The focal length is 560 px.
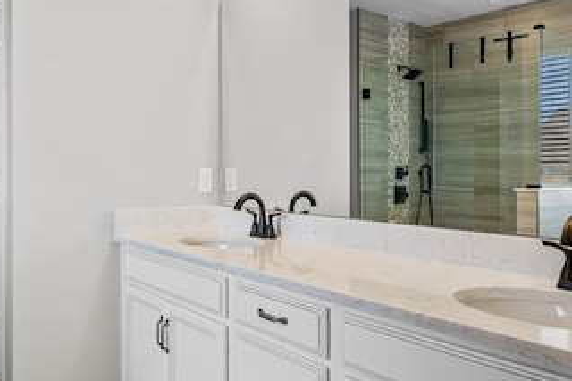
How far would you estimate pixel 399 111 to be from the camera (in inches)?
77.5

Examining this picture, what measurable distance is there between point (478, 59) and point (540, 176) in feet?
1.35

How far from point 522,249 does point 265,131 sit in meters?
1.24

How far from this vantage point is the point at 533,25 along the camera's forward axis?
5.30 feet

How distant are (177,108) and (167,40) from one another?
1.03 ft

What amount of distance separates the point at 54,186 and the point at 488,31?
5.55ft

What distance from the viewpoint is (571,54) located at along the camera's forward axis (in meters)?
1.52

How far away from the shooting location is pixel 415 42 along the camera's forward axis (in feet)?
6.25

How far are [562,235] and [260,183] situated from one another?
1.40m

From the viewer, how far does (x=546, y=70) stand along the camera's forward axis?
1591 mm

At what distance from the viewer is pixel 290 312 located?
1.49 meters

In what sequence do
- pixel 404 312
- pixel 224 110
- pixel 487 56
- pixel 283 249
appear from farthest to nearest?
1. pixel 224 110
2. pixel 283 249
3. pixel 487 56
4. pixel 404 312

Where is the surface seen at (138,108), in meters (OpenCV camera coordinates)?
(-0.66, -0.37, 2.45)

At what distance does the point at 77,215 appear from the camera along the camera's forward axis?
229 centimetres

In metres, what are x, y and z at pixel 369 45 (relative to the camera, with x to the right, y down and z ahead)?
(0.30, -0.52, 2.02)

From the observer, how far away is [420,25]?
1.89 metres

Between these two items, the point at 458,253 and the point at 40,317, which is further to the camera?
the point at 40,317

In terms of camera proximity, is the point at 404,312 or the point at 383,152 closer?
the point at 404,312

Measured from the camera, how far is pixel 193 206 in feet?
8.69

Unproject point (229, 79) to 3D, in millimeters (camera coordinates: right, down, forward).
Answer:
(-274, -534, 2671)

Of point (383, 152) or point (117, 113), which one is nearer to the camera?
point (383, 152)

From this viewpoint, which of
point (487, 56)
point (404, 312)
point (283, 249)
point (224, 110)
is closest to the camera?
point (404, 312)

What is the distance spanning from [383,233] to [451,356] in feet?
2.93
